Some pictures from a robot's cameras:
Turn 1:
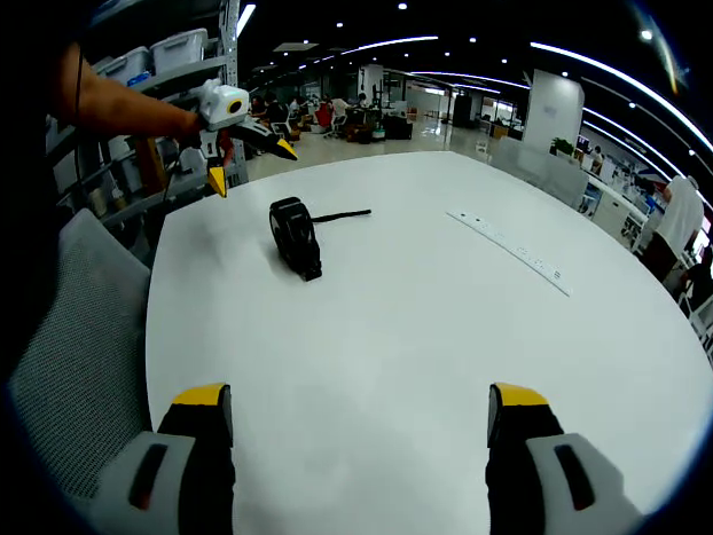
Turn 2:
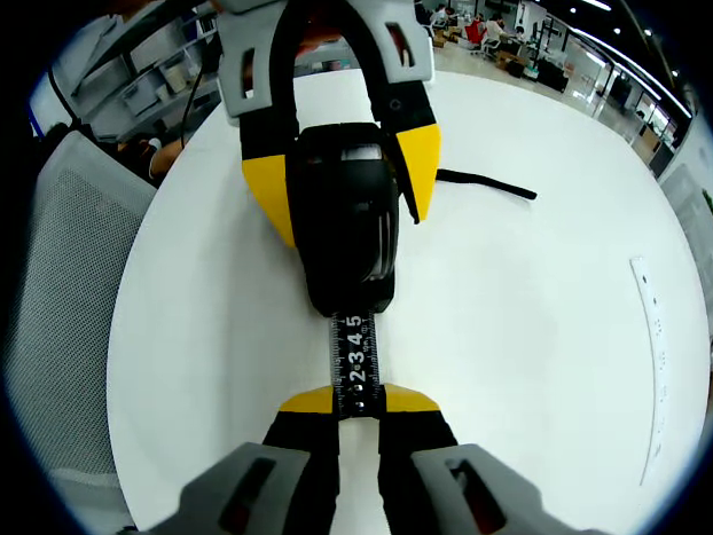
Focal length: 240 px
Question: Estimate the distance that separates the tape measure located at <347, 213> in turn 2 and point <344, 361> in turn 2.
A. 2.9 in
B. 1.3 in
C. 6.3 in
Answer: A.

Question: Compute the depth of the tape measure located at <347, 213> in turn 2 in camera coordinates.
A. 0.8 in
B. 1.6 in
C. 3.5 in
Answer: C.

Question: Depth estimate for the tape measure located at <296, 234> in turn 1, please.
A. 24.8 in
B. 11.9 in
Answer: B.

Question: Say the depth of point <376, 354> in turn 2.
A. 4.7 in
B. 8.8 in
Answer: A.

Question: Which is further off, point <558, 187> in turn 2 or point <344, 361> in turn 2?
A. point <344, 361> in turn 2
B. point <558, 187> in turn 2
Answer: B.

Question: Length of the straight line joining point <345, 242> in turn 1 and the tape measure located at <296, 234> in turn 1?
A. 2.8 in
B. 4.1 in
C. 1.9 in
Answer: B.

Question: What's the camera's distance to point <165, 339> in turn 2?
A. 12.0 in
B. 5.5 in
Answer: B.

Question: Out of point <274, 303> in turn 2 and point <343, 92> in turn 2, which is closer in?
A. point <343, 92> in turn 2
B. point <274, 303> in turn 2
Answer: B.

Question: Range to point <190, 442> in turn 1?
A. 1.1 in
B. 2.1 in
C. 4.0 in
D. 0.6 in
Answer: B.

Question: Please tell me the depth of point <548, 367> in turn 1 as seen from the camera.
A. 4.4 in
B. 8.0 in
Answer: B.

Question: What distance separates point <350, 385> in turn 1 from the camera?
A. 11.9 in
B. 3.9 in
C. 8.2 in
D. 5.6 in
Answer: C.

